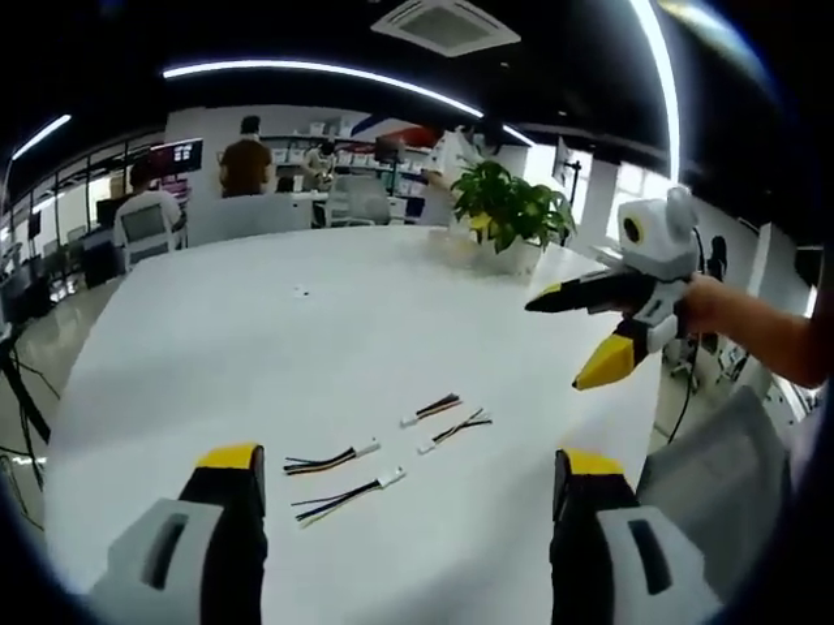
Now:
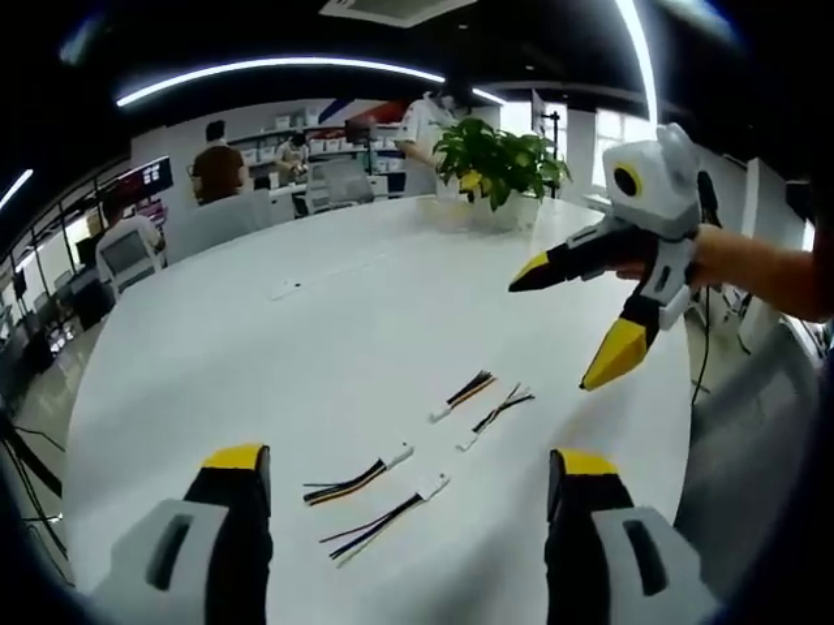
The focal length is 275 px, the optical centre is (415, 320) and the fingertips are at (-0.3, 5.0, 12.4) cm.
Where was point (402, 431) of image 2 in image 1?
[373, 430]
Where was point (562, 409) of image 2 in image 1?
[515, 435]
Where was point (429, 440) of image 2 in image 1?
[394, 441]
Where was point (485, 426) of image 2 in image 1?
[444, 438]
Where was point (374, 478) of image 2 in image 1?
[344, 462]
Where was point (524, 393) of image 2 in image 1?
[484, 418]
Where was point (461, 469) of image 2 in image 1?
[418, 467]
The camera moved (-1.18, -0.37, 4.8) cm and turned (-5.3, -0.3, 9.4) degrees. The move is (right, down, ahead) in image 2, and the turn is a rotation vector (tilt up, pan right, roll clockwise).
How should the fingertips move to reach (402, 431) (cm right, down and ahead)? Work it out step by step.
Same point in image 1: (373, 430)
Lens distortion: too large to triangulate
Depth by eye: about 21.6 cm
Right of the camera: about -1.0 cm
Down from the camera: about 9.2 cm
From the fingertips = (right, down, depth) - fingertips = (-1.0, 9.2, 21.6) - (-0.3, 5.0, 12.4) = (-0.7, 4.2, 9.2) cm
If I closed now, would that point be between the fingertips? no
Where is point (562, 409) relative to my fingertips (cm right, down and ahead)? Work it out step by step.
Same point in image 1: (515, 435)
Lens distortion: too large to triangulate
Depth by eye: about 22.5 cm
Right of the camera: about 14.0 cm
Down from the camera: about 8.4 cm
From the fingertips = (right, down, depth) - fingertips = (14.0, 8.4, 22.5) - (-0.3, 5.0, 12.4) = (14.3, 3.4, 10.1) cm
If I closed now, would that point be between the fingertips? no
